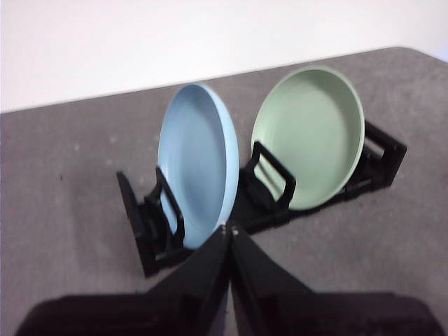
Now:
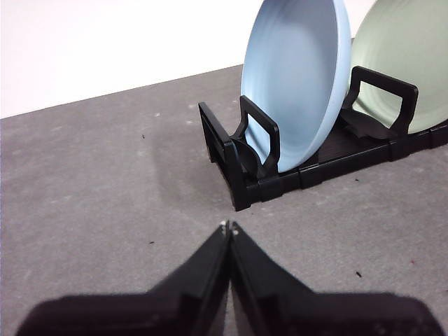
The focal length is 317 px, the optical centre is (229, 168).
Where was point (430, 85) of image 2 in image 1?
[310, 165]
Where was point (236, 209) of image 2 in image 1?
[146, 276]
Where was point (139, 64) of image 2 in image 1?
[59, 80]
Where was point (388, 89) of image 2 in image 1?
[277, 169]
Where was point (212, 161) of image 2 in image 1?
[128, 218]
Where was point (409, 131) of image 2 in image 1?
[290, 207]
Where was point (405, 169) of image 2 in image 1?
[284, 237]
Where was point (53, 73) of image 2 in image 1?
out of view
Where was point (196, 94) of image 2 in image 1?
[119, 122]
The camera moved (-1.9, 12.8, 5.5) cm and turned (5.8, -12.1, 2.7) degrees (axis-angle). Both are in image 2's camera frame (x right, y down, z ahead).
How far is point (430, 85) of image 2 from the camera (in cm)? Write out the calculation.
In image 1: (310, 165)
Lens distortion: small
Without the rotation = (310, 165) rotated by (-5.8, 12.1, -2.7) degrees = (388, 193)
Disparity in y = 193 - 85 = 108 px
Pixels from centre = 193 - 168 = 25 px
Depth = (focal length * move down - pixels from centre * move ahead) / disparity = (317 * 12.8 - 25 * 5.5) / 108 = (4057.6 - 137.5) / 108 = 3920.1 / 108 = 36.3 cm
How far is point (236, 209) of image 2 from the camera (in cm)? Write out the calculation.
In image 1: (146, 276)
Lens distortion: small
Without the rotation = (146, 276) rotated by (-5.8, 12.1, -2.7) degrees = (219, 312)
Disparity in y = 312 - 209 = 103 px
Pixels from centre = 312 - 168 = 144 px
Depth = (focal length * move down - pixels from centre * move ahead) / disparity = (317 * 12.8 - 144 * 5.5) / 103 = (4057.6 - 792) / 103 = 3265.6 / 103 = 31.7 cm
